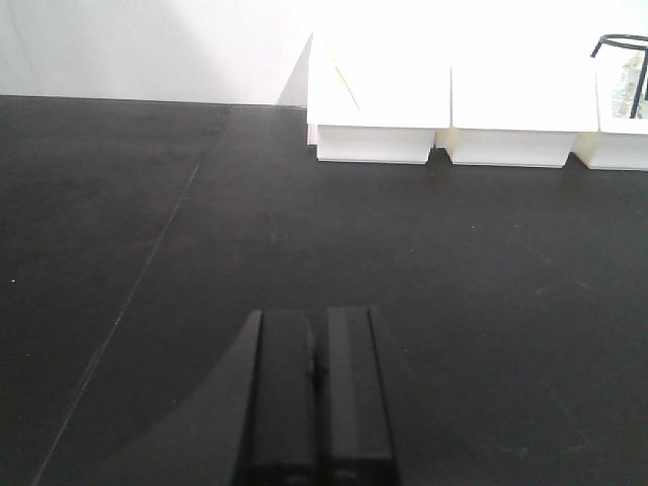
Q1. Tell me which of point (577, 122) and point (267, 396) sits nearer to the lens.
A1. point (267, 396)

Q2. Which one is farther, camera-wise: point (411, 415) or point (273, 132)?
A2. Looks like point (273, 132).

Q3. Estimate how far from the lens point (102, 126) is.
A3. It's roughly 0.658 m from the lens.

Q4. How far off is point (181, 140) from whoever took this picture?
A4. The depth is 0.624 m.

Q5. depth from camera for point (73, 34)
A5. I'd estimate 0.718 m.

